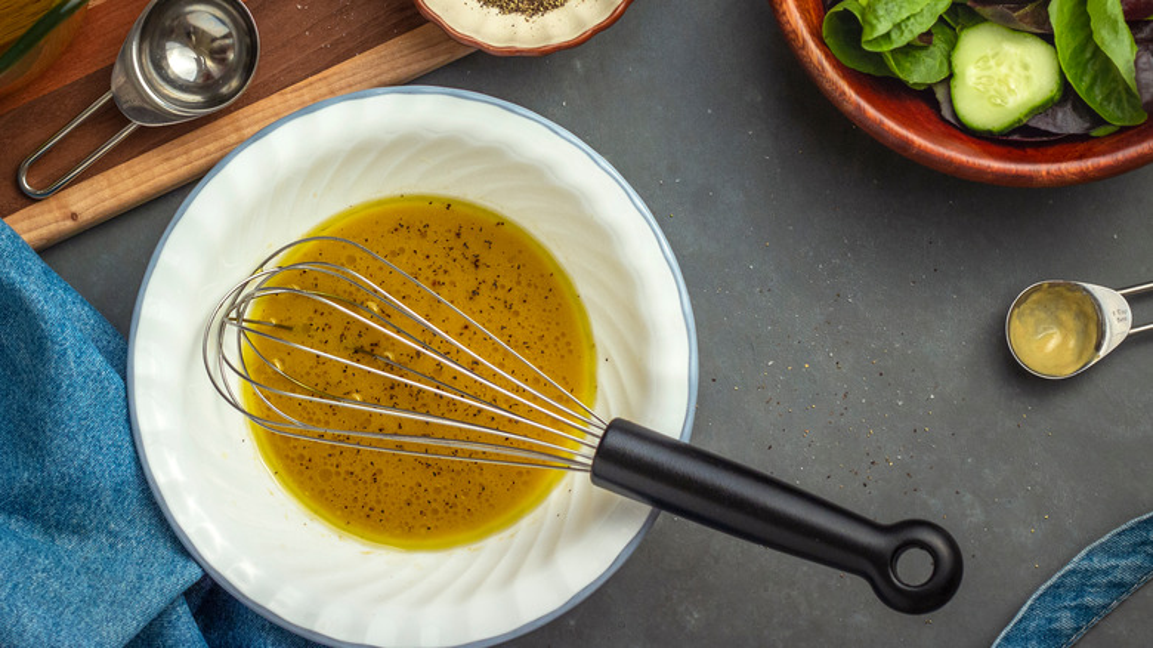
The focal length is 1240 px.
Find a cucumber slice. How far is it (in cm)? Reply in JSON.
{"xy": [1002, 77], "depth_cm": 41.2}
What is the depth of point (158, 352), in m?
0.392
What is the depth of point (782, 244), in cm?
44.4
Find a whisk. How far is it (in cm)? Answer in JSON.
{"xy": [516, 414], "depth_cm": 38.4}
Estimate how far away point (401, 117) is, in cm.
39.6
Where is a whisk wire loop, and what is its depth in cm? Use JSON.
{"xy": [370, 314], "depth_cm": 42.1}
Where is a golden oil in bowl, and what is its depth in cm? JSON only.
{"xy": [473, 287], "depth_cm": 42.8}
